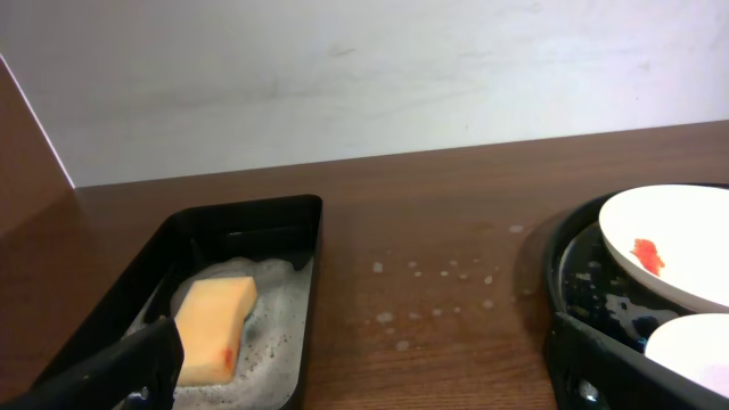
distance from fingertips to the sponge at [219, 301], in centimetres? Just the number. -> 24.5
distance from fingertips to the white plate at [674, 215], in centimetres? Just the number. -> 43.2
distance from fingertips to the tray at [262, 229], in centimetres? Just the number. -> 35.8
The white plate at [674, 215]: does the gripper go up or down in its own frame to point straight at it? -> down
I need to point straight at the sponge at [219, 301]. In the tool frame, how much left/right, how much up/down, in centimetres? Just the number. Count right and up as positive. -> [-12.0, -13.2]
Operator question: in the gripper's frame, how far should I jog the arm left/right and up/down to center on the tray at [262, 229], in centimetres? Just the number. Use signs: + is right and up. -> [-12.0, -14.3]
